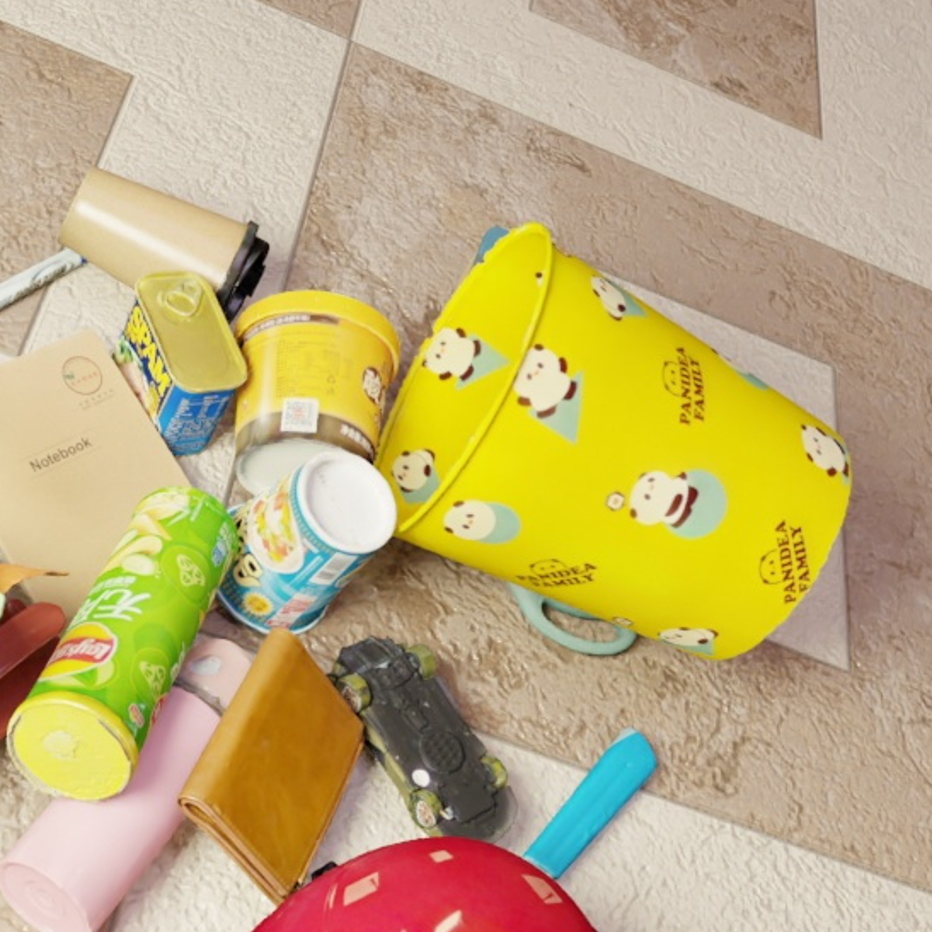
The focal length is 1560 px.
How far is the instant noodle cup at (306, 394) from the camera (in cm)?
108.0
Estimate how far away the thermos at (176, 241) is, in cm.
112.3
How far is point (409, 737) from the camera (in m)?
0.976
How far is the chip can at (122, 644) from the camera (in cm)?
90.8
